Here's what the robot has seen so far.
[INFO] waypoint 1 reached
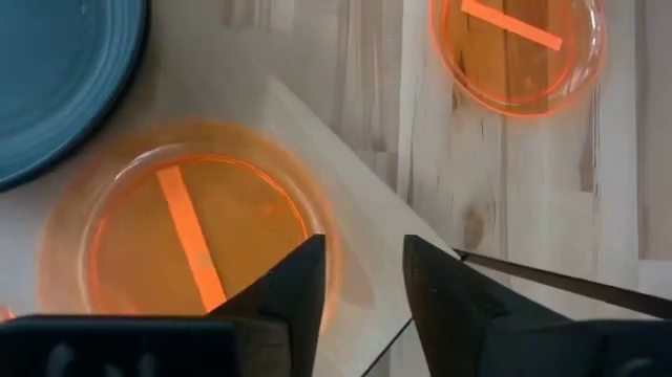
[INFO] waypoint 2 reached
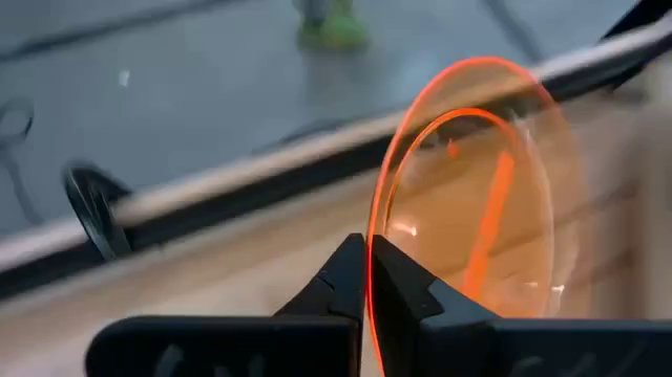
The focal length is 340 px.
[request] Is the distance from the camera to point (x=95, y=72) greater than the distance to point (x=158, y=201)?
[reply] Yes
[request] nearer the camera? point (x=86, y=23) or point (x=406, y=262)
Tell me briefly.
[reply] Point (x=406, y=262), it seems.
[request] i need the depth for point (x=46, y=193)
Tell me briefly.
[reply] Roughly 122.2 cm.
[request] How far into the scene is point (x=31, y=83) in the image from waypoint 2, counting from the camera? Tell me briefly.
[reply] The depth is 137.1 cm.
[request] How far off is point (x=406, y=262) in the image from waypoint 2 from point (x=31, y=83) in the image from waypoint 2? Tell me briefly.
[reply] Around 186.6 cm.
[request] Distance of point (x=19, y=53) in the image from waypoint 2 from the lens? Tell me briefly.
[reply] Maybe 142.1 cm.
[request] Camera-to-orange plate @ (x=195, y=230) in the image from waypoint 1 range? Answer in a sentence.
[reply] The orange plate @ (x=195, y=230) in the image from waypoint 1 sits about 19.3 cm away.
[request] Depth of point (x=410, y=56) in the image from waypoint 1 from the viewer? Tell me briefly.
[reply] Close to 27.0 cm.
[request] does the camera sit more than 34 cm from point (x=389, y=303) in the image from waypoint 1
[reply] No
